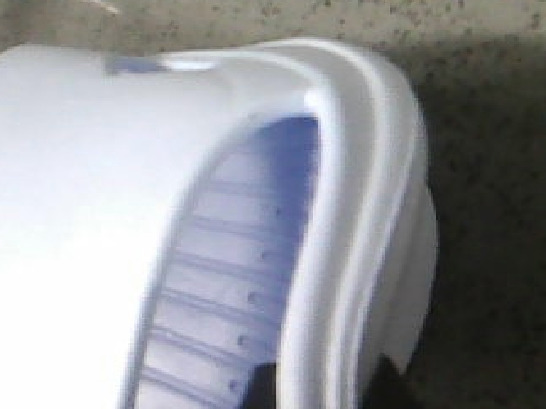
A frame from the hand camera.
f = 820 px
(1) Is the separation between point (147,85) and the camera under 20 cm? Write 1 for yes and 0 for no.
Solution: 1
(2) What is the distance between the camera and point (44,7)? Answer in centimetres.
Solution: 39.2 cm
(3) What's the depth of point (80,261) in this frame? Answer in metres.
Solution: 0.125 m
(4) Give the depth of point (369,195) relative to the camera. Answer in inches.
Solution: 4.0 in
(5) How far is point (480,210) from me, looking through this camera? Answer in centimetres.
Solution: 17.2 cm
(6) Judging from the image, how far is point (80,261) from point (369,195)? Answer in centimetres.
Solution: 4.8 cm
